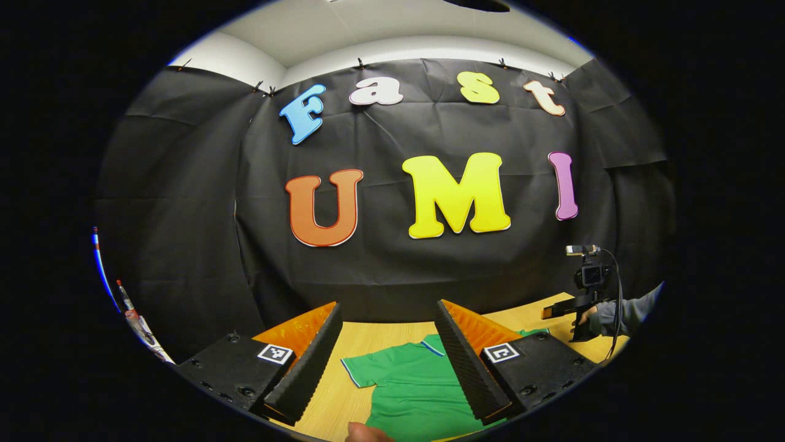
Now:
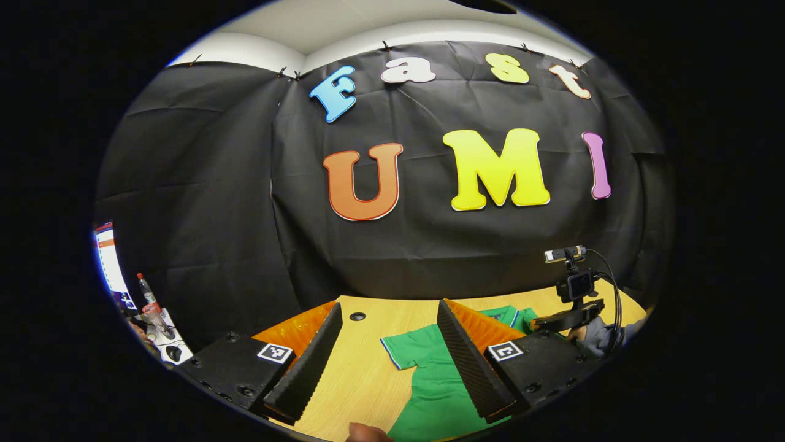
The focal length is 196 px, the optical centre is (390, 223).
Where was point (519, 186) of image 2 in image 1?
[477, 212]
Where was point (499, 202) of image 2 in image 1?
[457, 230]
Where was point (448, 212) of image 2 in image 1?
[405, 239]
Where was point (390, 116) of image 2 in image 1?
[354, 141]
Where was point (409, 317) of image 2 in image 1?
[369, 339]
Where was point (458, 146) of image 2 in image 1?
[417, 173]
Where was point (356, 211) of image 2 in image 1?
[315, 237]
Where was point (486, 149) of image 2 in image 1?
[445, 176]
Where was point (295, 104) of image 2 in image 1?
[265, 123]
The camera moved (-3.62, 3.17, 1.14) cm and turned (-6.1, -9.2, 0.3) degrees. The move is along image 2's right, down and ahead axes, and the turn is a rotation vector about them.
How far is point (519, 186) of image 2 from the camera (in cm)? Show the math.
Same point in image 1: (477, 212)
Lens distortion: too large to triangulate
Depth ≈ 51.0 cm
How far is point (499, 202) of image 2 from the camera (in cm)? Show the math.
Same point in image 1: (457, 230)
Lens distortion: too large to triangulate
Depth ≈ 53.6 cm
